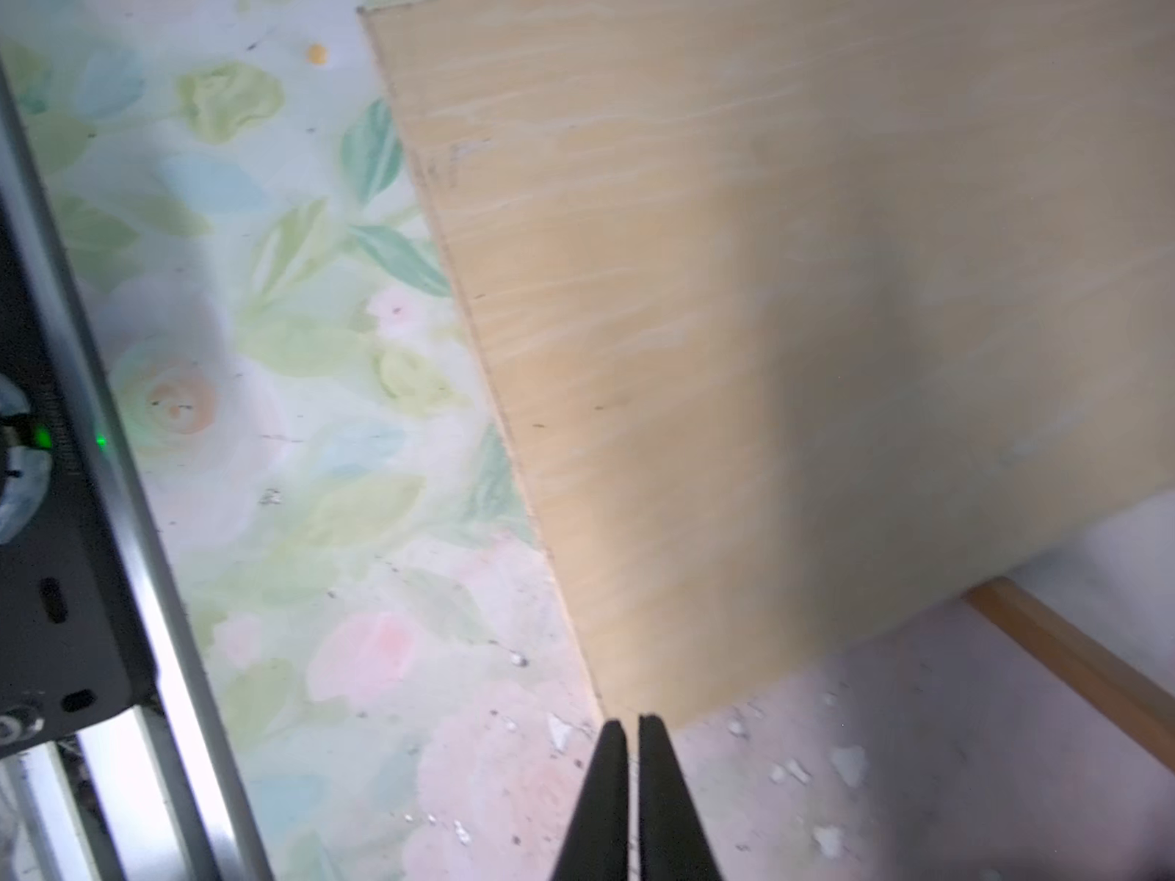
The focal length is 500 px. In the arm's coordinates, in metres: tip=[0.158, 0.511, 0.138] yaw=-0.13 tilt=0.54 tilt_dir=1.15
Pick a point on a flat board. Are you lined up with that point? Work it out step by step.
Flat board: pixel (825, 305)
Spot straight below the gripper: (579, 600)
Gap right in the picture ≈ 0.113 m
Gap up in the picture ≈ 0.123 m
Picture right, in the arm's axes = (cos(yaw), sin(yaw)) = (cos(-0.13), sin(-0.13)) = (0.992, -0.130)
Picture up, in the arm's axes = (-sin(yaw), cos(yaw)) = (0.130, 0.992)
Move = gap right × picture right + gap up × picture up = 0.113 × (0.992, -0.130) + 0.123 × (0.130, 0.992) = (0.128, 0.107) m
New position = tip + move = (0.158, 0.511) + (0.128, 0.107) = (0.286, 0.618) m
Length of the move = √(0.128² + 0.107²) = 0.167 m
Lined up (within 0.02 m)? 0.167 ≥ 0.02, so no
